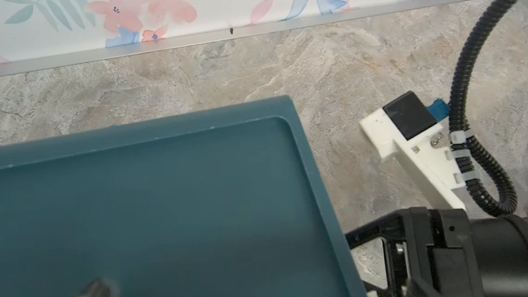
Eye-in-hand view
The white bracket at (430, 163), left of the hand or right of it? Right.
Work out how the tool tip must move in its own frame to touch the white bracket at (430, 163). Right by 4.6in, then down by 1.2in, then forward by 4.3in.
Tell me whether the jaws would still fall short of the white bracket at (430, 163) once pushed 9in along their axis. No.
